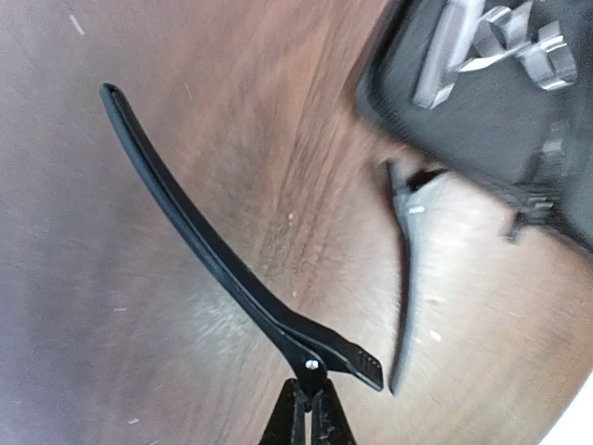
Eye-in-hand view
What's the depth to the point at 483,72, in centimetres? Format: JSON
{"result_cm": 11}
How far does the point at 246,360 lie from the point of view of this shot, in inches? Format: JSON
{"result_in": 6}
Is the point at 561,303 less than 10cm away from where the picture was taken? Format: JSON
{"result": false}
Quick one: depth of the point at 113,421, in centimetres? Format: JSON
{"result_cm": 16}
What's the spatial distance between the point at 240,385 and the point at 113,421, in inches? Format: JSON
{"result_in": 4}
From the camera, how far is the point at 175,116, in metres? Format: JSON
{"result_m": 0.13}
